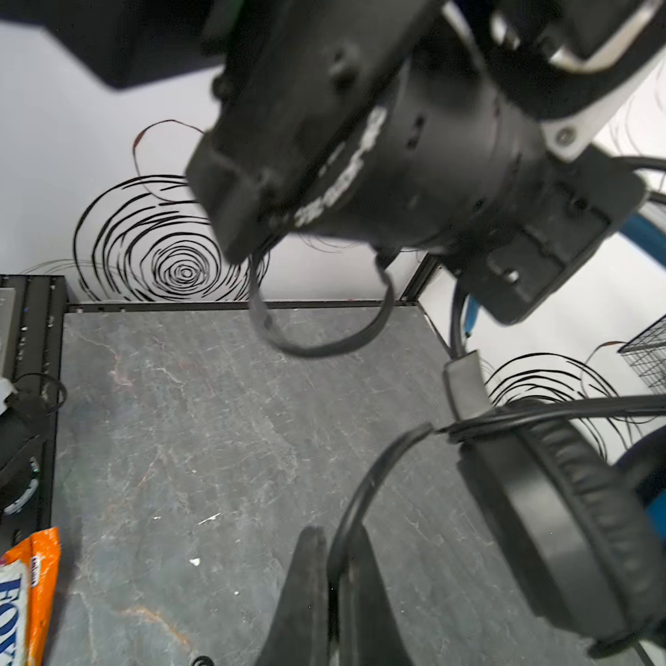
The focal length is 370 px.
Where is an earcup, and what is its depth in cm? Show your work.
Position in the image: (606, 507)
Opposite edges: (582, 528), (637, 498)
Apparent size = sqrt((637 - 582)**2 + (528 - 498)**2) = 63 px
Actual size ~ 2.5 cm
Depth = focal length * actual size / apparent size = 370 * 2.5 / 63 = 14.7 cm
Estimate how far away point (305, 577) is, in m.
0.073
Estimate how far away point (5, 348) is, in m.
0.488
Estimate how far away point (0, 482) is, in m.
0.309
